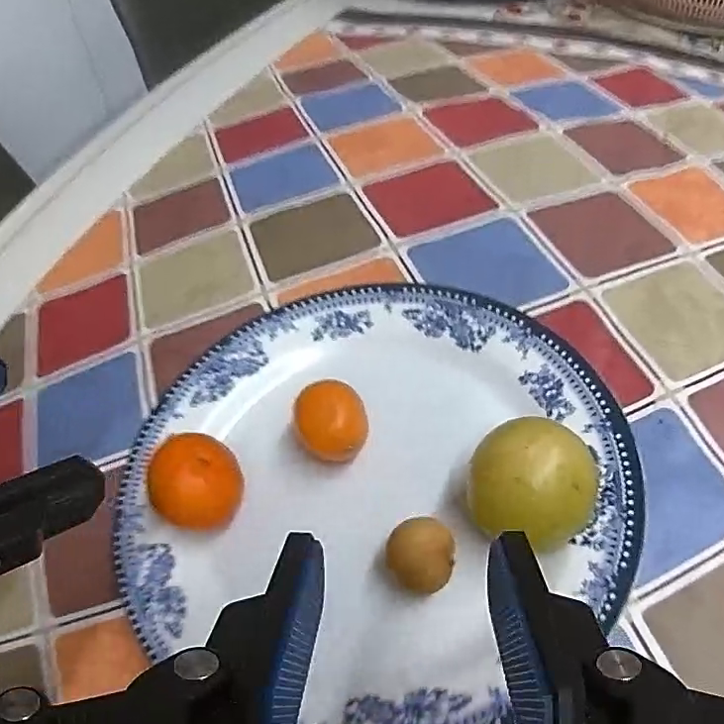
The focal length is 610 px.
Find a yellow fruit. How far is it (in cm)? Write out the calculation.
Position in the image: (421, 551)
Endpoints: (384, 556), (454, 556)
Size in pixels = 454 - 384 = 70 px
Actual size ≈ 2.5 cm
Depth = focal length * actual size / size in pixels = 610 * 2.5 / 70 = 21.8 cm
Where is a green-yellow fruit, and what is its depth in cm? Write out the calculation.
Position in the image: (531, 474)
Endpoints: (470, 466), (595, 496)
Size in pixels = sqrt((595 - 470)^2 + (496 - 466)^2) = 129 px
Actual size ≈ 4.5 cm
Depth = focal length * actual size / size in pixels = 610 * 4.5 / 129 = 21.3 cm
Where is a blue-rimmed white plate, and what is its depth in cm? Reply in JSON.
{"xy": [404, 680], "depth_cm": 19.6}
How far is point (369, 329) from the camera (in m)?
0.292
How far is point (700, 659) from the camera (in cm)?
19.2
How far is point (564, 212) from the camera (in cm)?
34.7
